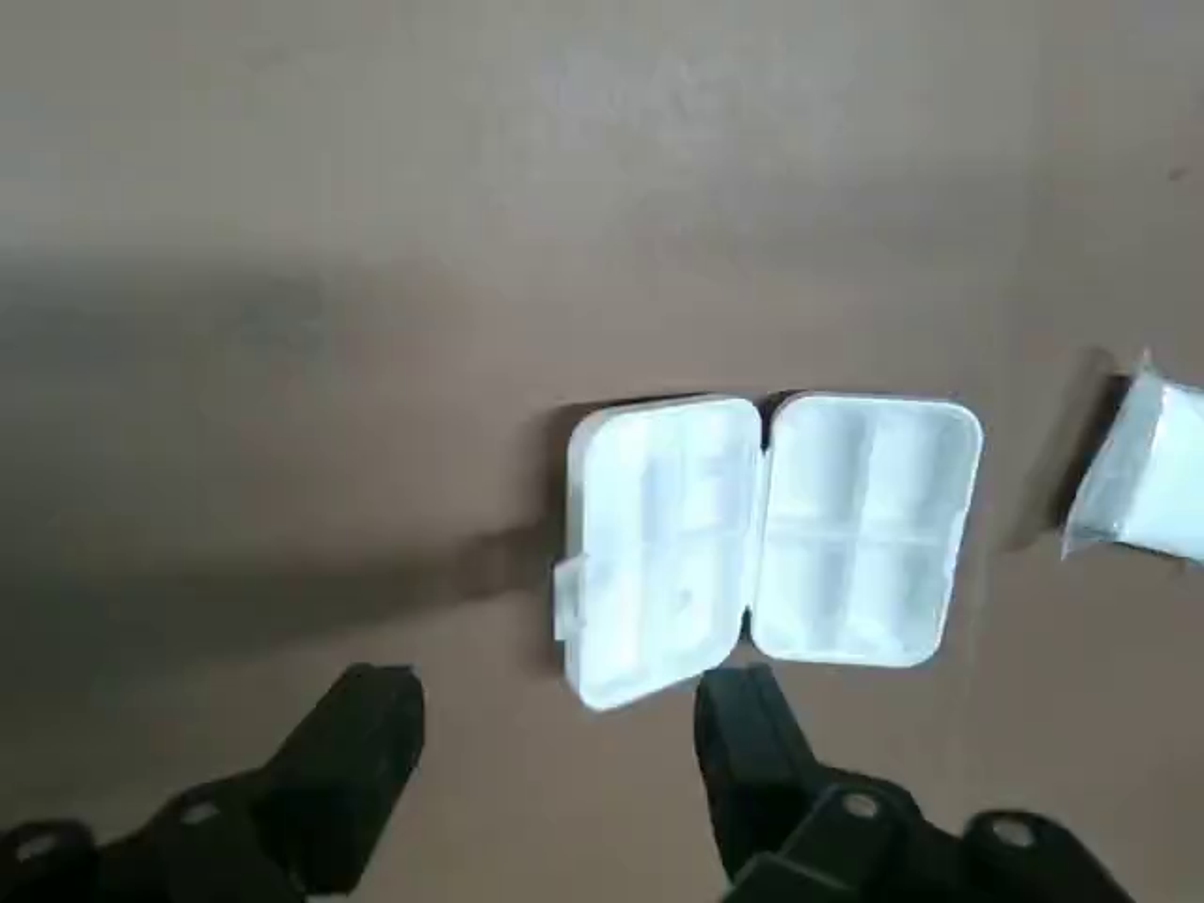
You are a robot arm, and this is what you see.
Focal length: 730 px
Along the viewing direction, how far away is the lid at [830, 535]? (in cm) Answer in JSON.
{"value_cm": 28.3}

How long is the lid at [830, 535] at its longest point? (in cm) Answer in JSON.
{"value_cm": 15.4}

